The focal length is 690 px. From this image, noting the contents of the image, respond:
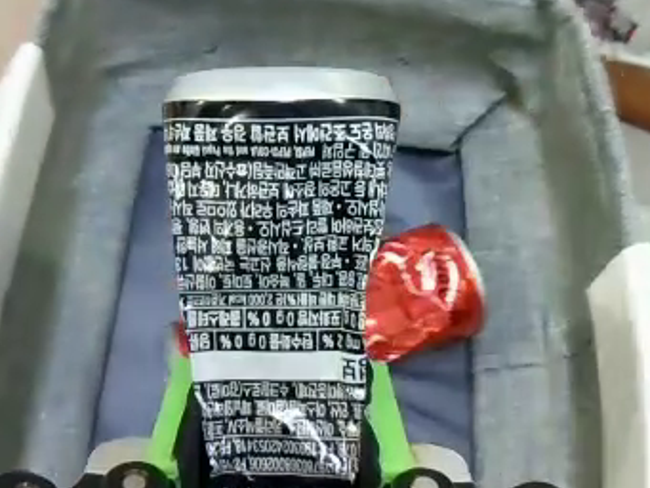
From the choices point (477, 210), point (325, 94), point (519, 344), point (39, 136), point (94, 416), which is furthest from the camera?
point (477, 210)

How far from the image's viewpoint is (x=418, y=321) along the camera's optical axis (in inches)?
10.39

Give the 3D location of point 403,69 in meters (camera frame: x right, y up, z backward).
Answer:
(0.039, 0.083, -0.326)

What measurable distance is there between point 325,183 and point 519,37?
22.1cm

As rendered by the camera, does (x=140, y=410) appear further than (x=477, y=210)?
No

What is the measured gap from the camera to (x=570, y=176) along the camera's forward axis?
0.28m

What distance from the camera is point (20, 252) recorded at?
0.790ft

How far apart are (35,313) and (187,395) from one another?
152 mm

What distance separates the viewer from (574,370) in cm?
26.7

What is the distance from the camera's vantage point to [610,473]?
0.708 ft

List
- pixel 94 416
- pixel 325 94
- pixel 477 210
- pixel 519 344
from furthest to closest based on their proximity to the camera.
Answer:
pixel 477 210, pixel 519 344, pixel 94 416, pixel 325 94

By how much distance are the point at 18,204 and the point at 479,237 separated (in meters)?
0.20

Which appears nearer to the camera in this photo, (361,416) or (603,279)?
(361,416)

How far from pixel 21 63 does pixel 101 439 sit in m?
0.15

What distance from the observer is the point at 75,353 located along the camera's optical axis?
27.1cm

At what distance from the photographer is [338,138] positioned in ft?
0.38

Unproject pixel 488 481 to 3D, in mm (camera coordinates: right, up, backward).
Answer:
(70, -98, -273)

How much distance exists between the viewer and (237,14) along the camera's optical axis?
300mm

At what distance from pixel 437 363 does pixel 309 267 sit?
191mm

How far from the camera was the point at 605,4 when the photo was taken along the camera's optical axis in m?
1.50

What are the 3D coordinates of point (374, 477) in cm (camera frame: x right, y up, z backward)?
(1.0, -4.4, -12.6)

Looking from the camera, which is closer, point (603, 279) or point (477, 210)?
point (603, 279)

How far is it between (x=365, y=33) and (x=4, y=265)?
0.623ft
